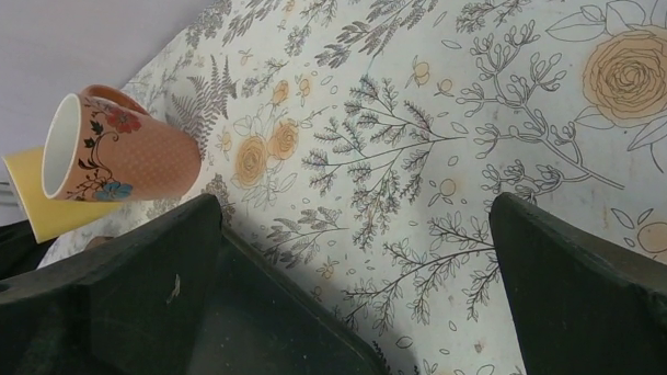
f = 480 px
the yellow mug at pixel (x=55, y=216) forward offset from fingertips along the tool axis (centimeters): 12.8
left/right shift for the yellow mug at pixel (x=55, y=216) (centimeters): left by 25.7
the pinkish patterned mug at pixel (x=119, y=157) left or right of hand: left
